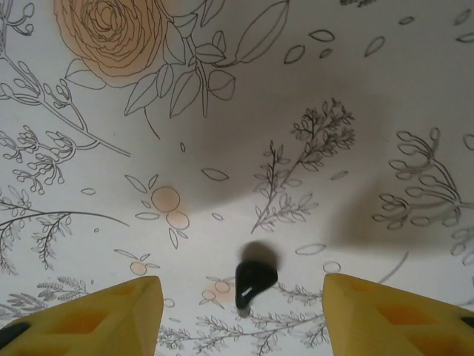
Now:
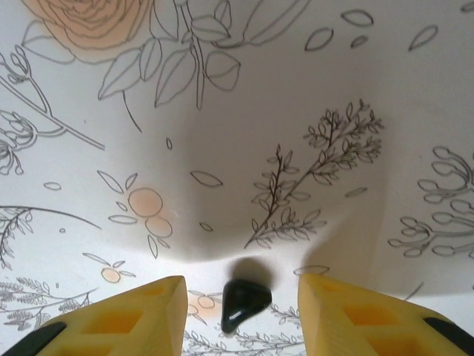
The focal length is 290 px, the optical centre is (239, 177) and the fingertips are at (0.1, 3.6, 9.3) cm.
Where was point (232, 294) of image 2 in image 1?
[243, 273]
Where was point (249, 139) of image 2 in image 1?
[247, 138]
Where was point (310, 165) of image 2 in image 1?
[299, 155]
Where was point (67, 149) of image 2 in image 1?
[100, 159]
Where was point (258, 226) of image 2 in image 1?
[261, 212]
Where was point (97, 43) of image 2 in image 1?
[123, 71]
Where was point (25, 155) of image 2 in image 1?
[66, 167]
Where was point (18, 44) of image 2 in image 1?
[62, 78]
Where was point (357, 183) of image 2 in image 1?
[339, 167]
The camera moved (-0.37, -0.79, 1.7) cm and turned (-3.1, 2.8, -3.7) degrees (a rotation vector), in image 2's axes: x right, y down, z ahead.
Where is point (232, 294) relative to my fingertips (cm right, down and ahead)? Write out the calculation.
Match in image 1: (243, 273)
Lens distortion: small
Without the rotation = (243, 273) rotated by (3.1, -2.8, 3.7) degrees = (223, 256)
Parallax in y = 256 - 294 = -38 px
Pixels from centre = 256 - 177 = 79 px
Depth = (focal length × move down - pixels from centre × move ahead) / parallax = (290 × (-0.79) - 79 × 1.7) / (-38) = (-229.1 - 134.3) / (-38) = -363.4 / (-38) = 9.6 cm
Right of the camera = (x - centre x) × depth / focal length = (232 - 239) × 9.6 / 290 = -0.2 cm
Down from the camera = (y - centre y) × depth / focal length = (294 - 177) × 9.6 / 290 = 3.9 cm
Offset = (right, down, depth) - fingertips = (-0.2, 3.9, 9.6) - (0.1, 3.6, 9.3) = (-0.3, 0.3, 0.3) cm
Would closing now pinch that exact spot? yes
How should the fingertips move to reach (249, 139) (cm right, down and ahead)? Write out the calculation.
Match in image 1: (247, 138)
Lens distortion: small
Without the rotation = (247, 138) rotated by (3.1, -2.8, 3.7) degrees = (236, 122)
Parallax in y = 122 - 139 = -17 px
Pixels from centre = 122 - 177 = -55 px
Depth = (focal length × move down - pixels from centre × move ahead) / parallax = (290 × (-0.79) - (-55) × 1.7) / (-17) = (-229.1 - (-93.5)) / (-17) = -135.6 / (-17) = 8.0 cm
Right of the camera = (x - centre x) × depth / focal length = (249 - 239) × 8.0 / 290 = 0.3 cm
Down from the camera = (y - centre y) × depth / focal length = (139 - 177) × 8.0 / 290 = -1.0 cm
Offset = (right, down, depth) - fingertips = (0.3, -1.0, 8.0) - (0.1, 3.6, 9.3) = (0.2, -4.6, -1.3) cm
Would closing now pinch that exact spot? no
